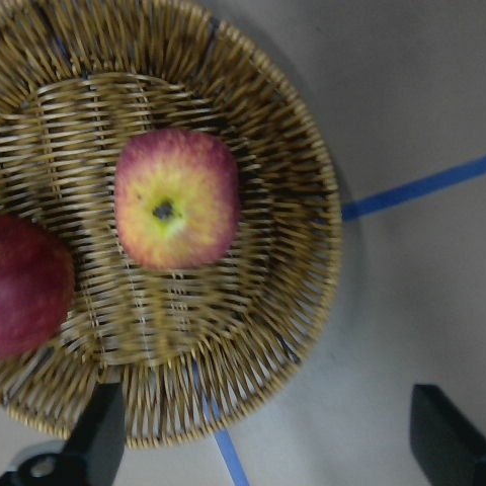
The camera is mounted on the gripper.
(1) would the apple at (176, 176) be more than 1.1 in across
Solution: yes
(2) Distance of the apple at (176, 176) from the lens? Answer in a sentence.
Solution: From the lens, the apple at (176, 176) is about 22.3 cm away.
